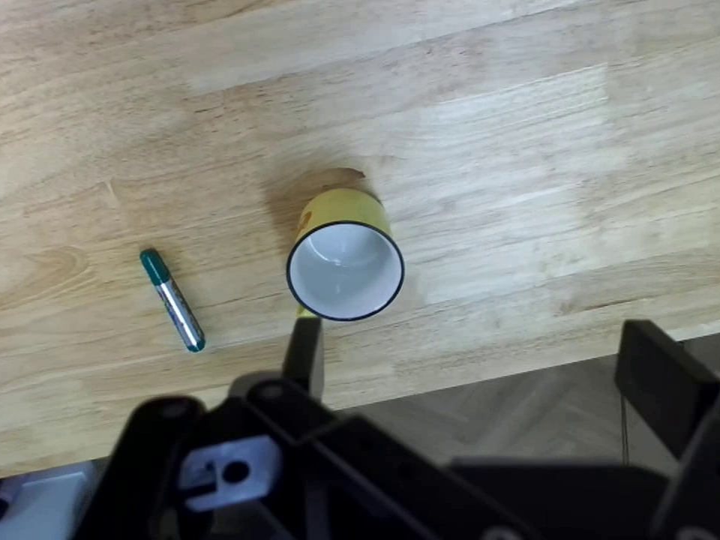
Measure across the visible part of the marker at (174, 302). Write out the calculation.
Physical size ≈ 11.8 cm
Endpoints: (146, 249), (200, 350)
Size in the image = √((200 − 146)² + (350 − 249)²) = 115 px
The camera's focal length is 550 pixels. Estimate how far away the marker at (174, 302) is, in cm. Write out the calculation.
Distance = focal length × physical size / size in the image = 550 × 11.8 / 115 = 56.4 cm
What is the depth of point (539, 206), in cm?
52.4
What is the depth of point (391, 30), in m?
0.437
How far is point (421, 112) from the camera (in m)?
0.471
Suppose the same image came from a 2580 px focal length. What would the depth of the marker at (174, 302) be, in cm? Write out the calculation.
Distance = focal length × physical size / size in the image = 2580 × 11.8 / 115 = 264.7 cm
